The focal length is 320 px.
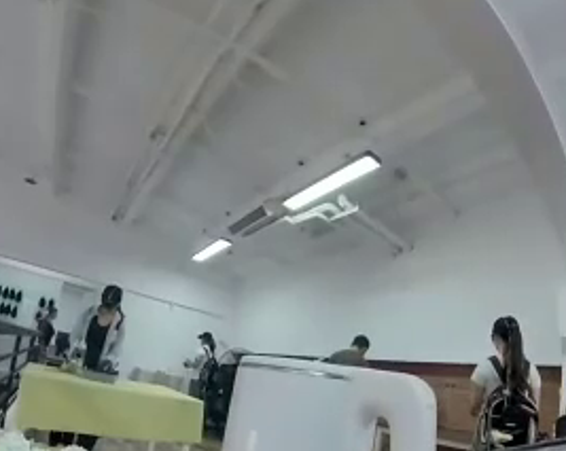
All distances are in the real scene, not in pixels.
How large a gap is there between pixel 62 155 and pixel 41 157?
0.55 meters

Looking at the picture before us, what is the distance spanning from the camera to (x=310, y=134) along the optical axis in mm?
3631

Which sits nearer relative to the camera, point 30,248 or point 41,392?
point 41,392

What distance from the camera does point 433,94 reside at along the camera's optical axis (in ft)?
9.32

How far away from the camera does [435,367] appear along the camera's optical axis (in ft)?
10.75

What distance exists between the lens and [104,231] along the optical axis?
571.8 centimetres

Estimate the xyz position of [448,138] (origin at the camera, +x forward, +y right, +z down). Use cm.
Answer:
(321.6, 164.7, -92.7)

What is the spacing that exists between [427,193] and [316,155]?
4.492 feet

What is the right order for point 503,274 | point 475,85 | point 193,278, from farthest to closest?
point 193,278 > point 503,274 > point 475,85

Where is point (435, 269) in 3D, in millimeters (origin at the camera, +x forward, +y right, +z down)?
(3797, 1870, 469)

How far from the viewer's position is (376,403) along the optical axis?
0.21 metres

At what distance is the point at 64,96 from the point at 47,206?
2.91m

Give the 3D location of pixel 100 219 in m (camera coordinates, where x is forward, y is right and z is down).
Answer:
(5.745, -3.500, -0.275)

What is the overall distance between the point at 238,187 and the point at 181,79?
6.238ft

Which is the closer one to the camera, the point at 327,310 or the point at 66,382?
the point at 66,382

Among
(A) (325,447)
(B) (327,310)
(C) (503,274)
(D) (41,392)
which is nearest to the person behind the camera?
(A) (325,447)

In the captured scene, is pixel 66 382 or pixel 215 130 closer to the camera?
pixel 66 382

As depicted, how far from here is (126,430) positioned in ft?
5.20

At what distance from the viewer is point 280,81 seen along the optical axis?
311.4 centimetres

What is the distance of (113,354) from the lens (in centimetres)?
219.6

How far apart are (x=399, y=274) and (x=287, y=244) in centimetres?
203.0

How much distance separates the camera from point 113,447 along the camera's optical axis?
231.2 centimetres

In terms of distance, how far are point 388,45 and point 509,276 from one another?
8.160 ft
